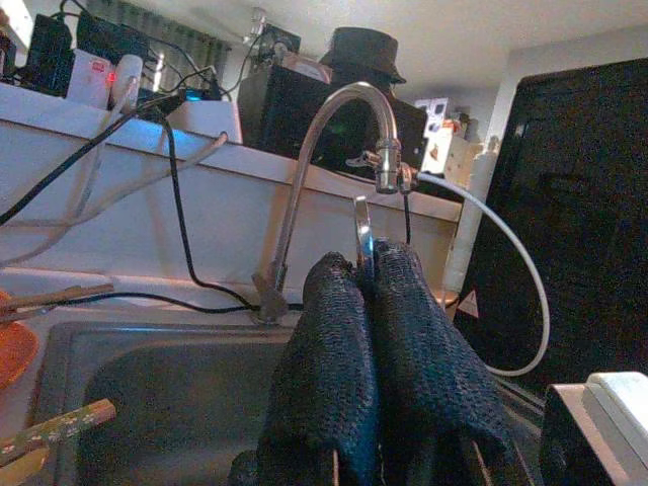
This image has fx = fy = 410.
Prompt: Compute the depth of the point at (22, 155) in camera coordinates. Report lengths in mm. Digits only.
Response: 430

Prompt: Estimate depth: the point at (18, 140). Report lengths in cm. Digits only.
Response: 42.5

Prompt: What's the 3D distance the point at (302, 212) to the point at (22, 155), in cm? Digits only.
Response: 34.8

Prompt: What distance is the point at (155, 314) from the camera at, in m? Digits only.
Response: 0.513

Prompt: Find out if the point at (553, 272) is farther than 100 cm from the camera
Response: no

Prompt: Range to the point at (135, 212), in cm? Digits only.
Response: 50.5

